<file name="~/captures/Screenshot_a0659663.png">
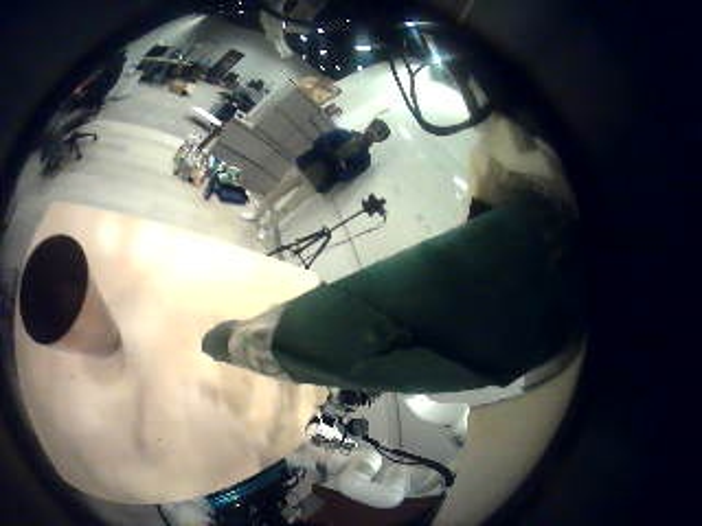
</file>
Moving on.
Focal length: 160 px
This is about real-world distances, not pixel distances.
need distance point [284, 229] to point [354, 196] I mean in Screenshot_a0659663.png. 0.94m.
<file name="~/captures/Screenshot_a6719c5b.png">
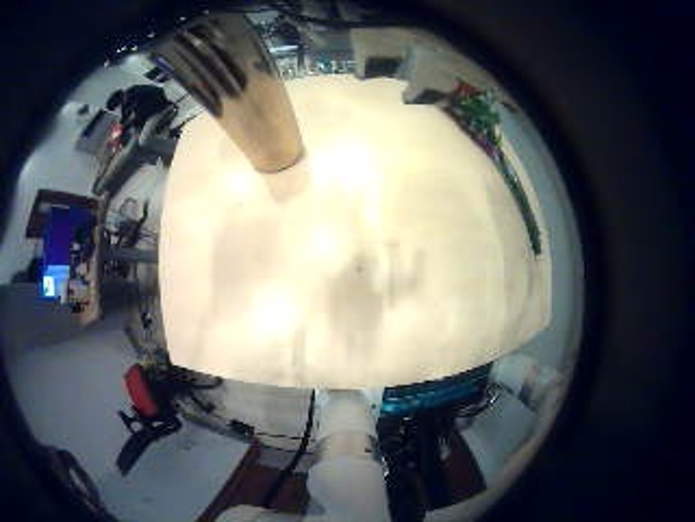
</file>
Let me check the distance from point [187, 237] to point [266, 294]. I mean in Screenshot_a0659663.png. 0.32m.
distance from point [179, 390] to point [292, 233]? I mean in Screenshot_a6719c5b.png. 1.64m.
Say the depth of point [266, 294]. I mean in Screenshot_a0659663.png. 0.58m.
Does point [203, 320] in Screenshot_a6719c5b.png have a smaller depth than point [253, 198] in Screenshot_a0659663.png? Yes.
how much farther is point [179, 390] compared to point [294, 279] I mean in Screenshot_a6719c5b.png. 0.88m.
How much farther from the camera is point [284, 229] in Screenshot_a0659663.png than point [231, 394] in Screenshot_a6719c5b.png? 0.77m.
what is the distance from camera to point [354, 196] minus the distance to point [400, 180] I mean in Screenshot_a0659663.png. 0.31m.
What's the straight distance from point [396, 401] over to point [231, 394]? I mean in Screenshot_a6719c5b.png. 1.38m.
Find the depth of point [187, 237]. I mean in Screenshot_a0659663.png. 0.42m.
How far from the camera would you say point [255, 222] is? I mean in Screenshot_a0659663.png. 1.97m.
